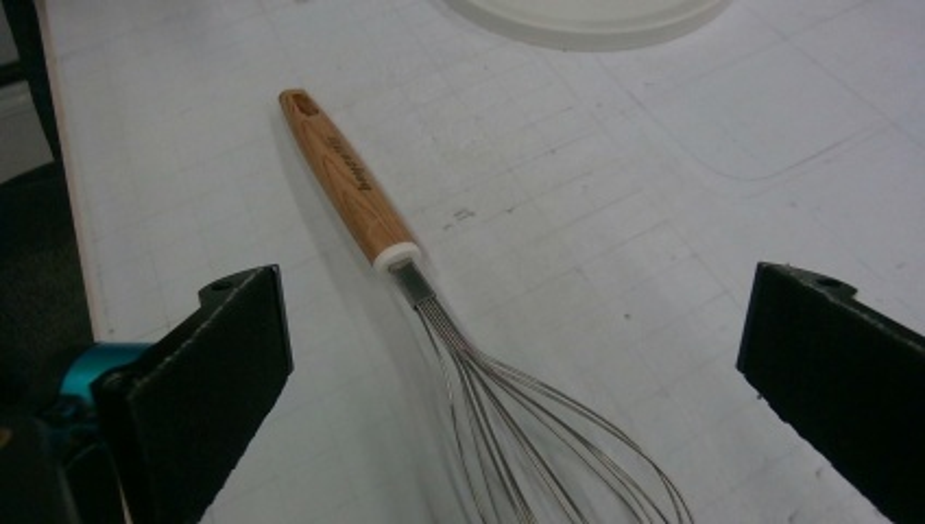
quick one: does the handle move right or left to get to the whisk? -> right
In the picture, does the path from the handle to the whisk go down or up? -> down
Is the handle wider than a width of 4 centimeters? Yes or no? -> No
